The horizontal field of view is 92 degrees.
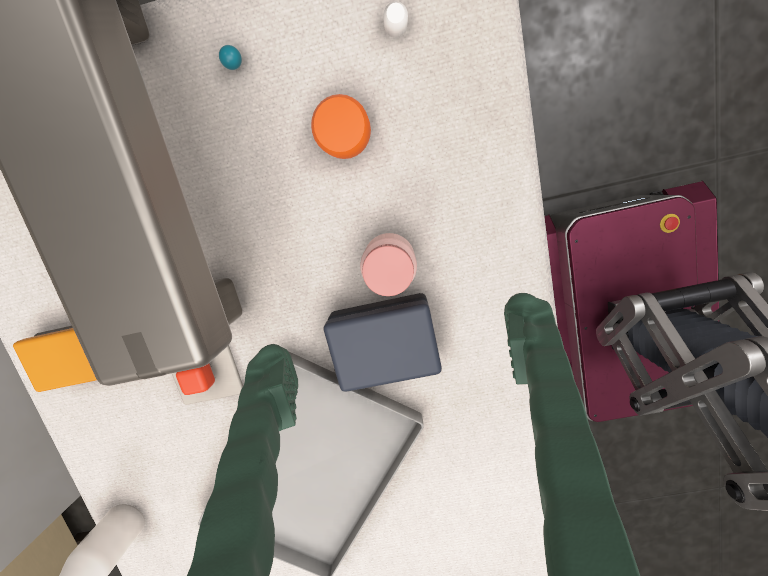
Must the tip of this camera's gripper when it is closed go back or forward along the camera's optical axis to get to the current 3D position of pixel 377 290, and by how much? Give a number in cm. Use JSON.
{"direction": "forward", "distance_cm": 26.2}

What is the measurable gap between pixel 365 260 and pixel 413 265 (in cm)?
5.5

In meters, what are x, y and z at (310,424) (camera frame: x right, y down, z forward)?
(-0.115, 0.214, 0.582)

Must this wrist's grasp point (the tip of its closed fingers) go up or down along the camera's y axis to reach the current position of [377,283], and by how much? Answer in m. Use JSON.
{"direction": "up", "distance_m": 0.031}

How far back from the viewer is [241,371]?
1.856 feet

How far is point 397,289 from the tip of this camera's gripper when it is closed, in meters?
0.26

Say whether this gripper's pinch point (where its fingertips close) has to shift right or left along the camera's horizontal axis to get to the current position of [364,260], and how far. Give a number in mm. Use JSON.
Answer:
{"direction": "left", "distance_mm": 29}

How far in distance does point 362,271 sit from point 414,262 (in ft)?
0.22

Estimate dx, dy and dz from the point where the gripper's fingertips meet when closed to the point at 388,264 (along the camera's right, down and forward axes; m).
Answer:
(-0.001, -0.052, 0.254)

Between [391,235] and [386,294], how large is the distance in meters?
0.09

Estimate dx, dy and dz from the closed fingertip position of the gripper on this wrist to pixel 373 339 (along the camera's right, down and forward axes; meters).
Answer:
(-0.020, 0.040, 0.305)

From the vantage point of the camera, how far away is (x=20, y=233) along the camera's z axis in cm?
52.3

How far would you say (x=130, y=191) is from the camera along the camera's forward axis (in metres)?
0.32

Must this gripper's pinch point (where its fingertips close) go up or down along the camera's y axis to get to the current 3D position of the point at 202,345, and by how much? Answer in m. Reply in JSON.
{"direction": "down", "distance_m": 0.030}

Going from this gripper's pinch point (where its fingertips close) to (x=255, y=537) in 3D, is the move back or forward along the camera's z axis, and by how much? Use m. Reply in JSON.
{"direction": "back", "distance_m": 0.095}

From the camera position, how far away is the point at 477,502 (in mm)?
612

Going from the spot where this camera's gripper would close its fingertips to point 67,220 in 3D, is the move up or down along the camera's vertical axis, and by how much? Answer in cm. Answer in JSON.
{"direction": "up", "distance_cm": 8.4}

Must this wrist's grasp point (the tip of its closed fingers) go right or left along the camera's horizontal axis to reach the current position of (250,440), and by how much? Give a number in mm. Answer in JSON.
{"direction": "left", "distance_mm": 45}

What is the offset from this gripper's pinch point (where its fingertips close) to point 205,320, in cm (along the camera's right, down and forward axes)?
(-18.2, 0.7, 19.5)

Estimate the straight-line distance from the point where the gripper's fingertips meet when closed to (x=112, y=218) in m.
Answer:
0.30
